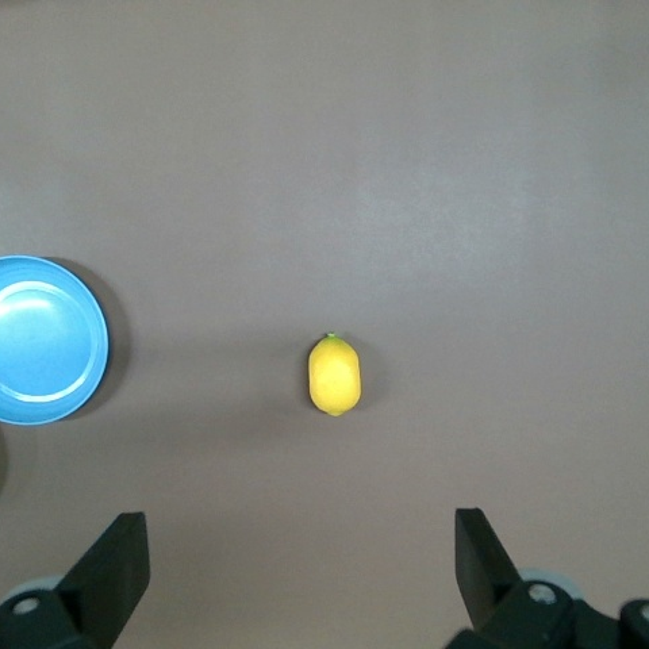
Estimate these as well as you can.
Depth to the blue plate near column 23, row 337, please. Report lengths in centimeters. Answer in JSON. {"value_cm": 61.3}
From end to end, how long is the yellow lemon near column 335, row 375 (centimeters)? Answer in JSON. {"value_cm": 9.0}
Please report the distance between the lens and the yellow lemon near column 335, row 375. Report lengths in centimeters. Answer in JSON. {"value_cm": 55.9}
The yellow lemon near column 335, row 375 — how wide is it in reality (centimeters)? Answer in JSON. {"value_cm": 5.4}
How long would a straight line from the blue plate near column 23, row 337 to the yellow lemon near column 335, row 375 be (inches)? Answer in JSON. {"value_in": 14.8}
